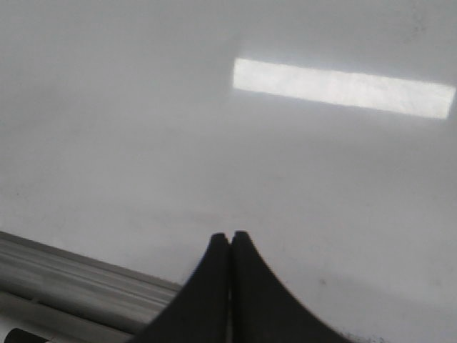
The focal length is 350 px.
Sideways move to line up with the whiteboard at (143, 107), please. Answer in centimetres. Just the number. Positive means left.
5.1
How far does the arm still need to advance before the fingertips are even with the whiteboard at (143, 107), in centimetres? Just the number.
10.7
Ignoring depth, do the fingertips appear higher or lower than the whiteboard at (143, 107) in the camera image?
lower
